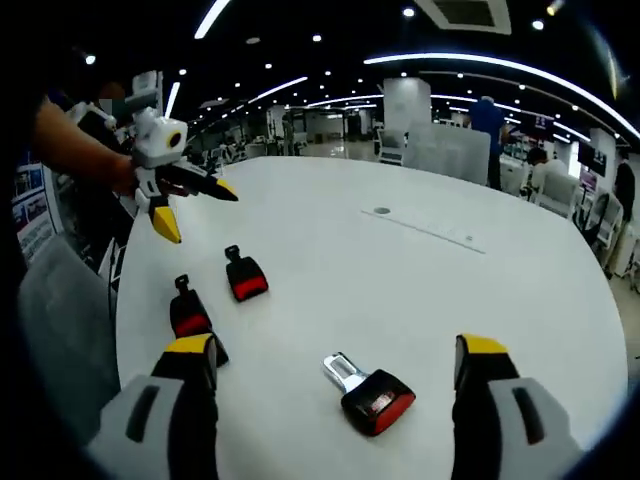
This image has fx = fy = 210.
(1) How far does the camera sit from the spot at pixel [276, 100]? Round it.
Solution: The depth is 523 cm.
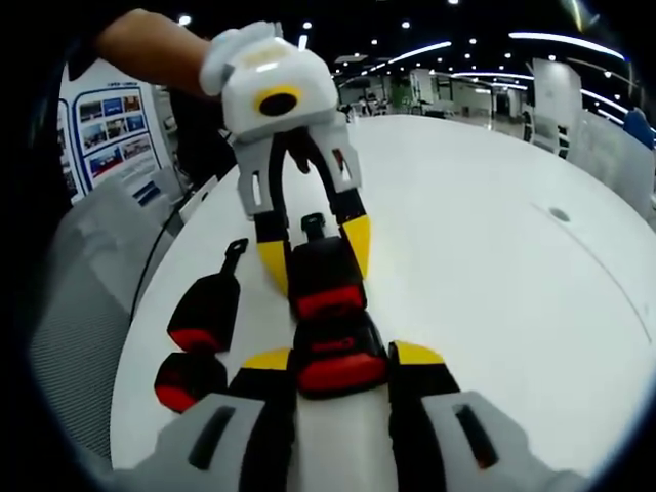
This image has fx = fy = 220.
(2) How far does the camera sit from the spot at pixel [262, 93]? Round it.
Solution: The depth is 9 cm.
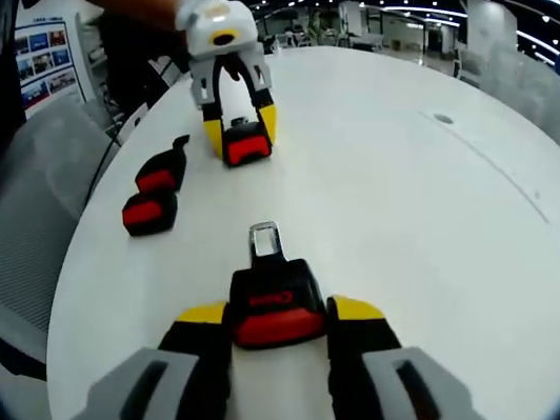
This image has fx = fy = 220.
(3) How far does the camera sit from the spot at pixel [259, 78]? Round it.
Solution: The depth is 23 cm.
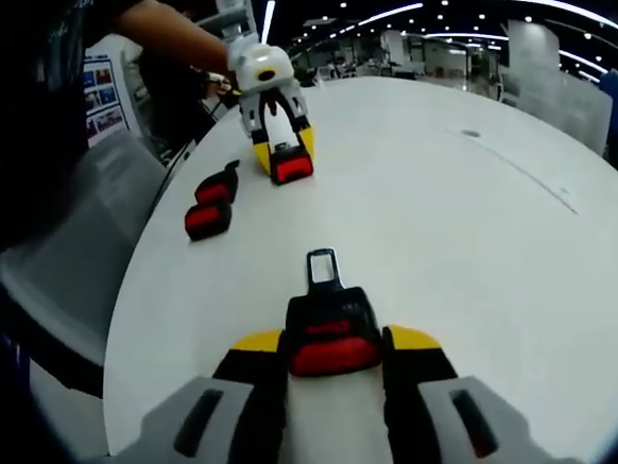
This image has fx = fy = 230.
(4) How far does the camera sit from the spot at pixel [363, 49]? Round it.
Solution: The depth is 440 cm.
